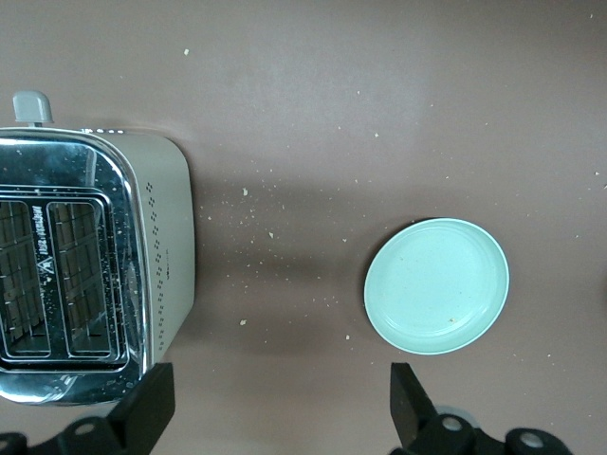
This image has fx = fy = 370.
Question: I need the approach-axis distance from the fingertips to the toaster. (in inches) Just the number.
Answer: 5.2

Question: In the picture from the camera on the wrist, what's the up/down difference between the toaster and the gripper's direction line in inches? Just the number. Positive means up.
Answer: 2.4

Question: Estimate the distance between the fingertips and the blue plate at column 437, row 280. (in inches) Just the number.
Answer: 15.6

Question: Identify whether the toaster is left or right of the gripper in the image.
Answer: left

